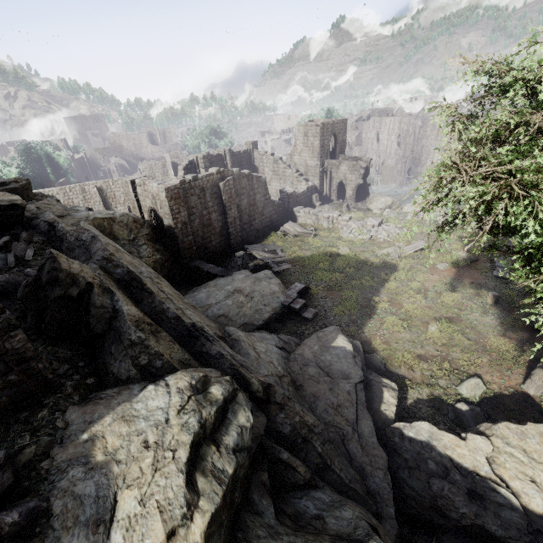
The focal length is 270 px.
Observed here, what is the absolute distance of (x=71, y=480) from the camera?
3.89 metres

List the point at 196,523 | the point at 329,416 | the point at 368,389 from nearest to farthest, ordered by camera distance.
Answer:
the point at 196,523 → the point at 329,416 → the point at 368,389

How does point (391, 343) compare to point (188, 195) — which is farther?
point (188, 195)

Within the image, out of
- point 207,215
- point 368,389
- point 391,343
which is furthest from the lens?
point 207,215

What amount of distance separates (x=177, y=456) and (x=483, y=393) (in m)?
11.8

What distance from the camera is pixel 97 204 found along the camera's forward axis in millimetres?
35938

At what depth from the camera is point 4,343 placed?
4344mm

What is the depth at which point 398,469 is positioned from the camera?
7.73 m

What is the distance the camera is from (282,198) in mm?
30016

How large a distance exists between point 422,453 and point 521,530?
2163 mm

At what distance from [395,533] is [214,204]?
21.4m

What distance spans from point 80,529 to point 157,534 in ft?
3.36

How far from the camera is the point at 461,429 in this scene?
9516 millimetres

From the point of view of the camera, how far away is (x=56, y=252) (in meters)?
7.00

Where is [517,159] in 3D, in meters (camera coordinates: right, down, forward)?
(5.68, -2.59, 6.26)

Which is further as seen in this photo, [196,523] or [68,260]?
[68,260]

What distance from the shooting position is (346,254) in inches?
833

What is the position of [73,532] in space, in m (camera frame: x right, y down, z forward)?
(-2.47, 3.25, 3.38)

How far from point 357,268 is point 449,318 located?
7.07 metres

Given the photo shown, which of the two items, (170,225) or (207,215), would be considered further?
(207,215)

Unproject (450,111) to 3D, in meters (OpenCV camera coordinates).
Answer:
(5.23, -4.66, 7.91)

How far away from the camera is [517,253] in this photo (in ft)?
25.1

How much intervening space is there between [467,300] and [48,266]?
1895 cm
